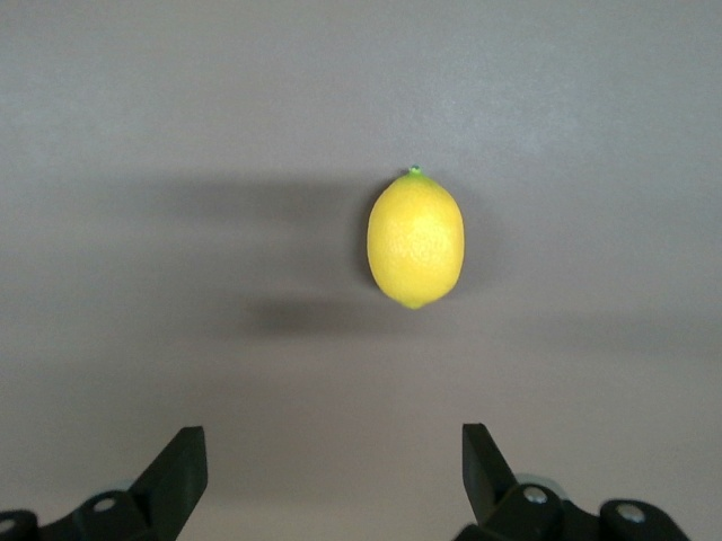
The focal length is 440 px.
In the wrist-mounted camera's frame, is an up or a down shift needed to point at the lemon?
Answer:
up
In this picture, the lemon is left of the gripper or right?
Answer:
right
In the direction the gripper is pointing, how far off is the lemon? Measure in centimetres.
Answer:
10.5 centimeters
